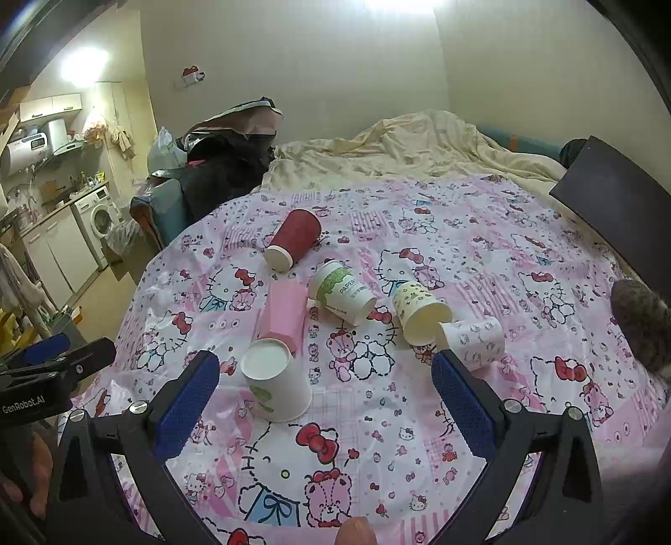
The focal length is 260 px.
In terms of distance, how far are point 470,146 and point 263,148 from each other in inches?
43.20

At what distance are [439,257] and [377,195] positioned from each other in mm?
387

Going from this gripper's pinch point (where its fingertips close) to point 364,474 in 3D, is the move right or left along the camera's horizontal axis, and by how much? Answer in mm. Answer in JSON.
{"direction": "right", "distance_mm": 36}

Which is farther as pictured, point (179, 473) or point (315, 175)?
point (315, 175)

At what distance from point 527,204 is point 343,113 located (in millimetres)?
1288

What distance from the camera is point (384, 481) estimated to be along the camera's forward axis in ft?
0.59

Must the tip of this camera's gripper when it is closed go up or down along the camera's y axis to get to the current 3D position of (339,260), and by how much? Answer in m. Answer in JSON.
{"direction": "up", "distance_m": 0.072}

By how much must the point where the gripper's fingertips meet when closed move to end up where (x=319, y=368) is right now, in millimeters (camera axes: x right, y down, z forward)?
(-8, 79, 189)

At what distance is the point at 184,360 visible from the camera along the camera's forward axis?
341 millimetres

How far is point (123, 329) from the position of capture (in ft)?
1.36

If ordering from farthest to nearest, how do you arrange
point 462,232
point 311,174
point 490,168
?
point 311,174 > point 490,168 > point 462,232

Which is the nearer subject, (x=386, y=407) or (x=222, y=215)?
(x=386, y=407)

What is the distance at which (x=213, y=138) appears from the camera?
1.04m

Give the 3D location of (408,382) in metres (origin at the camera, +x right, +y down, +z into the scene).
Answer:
(0.102, 0.127, 0.284)

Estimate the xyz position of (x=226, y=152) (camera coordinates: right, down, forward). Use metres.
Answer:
(-0.479, -0.615, 1.091)

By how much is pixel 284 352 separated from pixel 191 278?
0.37 m

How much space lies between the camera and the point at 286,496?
0.17 m

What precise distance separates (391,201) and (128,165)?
328.5cm

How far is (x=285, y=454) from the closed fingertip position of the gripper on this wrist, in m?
0.17

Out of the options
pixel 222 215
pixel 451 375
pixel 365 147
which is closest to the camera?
pixel 451 375

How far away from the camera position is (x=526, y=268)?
0.38m

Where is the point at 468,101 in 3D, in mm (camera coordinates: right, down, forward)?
(907, -1123, 1157)

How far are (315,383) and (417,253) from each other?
0.32 metres

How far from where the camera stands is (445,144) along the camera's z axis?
3.927 ft

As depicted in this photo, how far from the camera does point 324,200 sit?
838 millimetres

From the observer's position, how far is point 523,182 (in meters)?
0.68

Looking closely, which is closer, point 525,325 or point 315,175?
point 525,325
